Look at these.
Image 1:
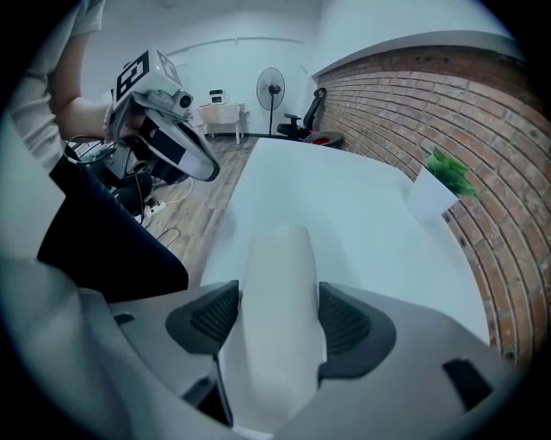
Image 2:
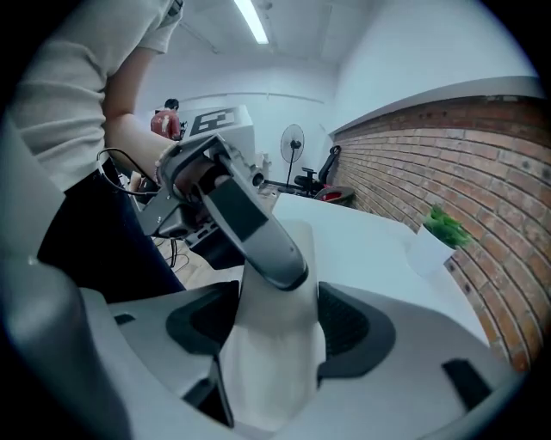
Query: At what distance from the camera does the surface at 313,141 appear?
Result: 264.2 cm.
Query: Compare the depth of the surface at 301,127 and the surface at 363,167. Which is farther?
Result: The surface at 301,127.
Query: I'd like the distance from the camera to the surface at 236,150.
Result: 12.4 cm.
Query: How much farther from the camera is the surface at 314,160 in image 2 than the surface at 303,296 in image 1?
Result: 274.0 cm.
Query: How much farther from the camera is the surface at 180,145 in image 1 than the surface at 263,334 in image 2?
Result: 4.6 cm.
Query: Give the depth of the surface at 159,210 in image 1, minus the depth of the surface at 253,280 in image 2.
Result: 101.9 cm.
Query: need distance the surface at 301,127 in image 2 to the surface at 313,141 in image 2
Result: 40.4 cm.
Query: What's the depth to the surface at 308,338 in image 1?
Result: 6.5 cm.
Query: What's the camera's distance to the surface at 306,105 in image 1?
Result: 214.7 cm.
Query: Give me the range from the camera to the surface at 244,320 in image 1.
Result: 7.3 cm.
